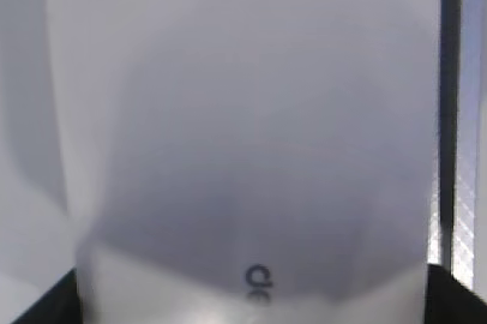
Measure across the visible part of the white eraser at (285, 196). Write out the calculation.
True span: about 6.0 cm
Edges: (67, 196), (432, 196)
Span in pixels = 432 - 67 = 365 px
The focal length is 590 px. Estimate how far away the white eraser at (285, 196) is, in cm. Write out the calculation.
Depth = focal length * true span / span in pixels = 590 * 6.0 / 365 = 9.7 cm
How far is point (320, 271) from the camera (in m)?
0.101
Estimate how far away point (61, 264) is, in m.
0.136
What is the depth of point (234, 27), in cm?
9.0
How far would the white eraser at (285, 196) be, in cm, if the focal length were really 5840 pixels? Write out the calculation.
Depth = focal length * true span / span in pixels = 5840 * 6.0 / 365 = 96.0 cm
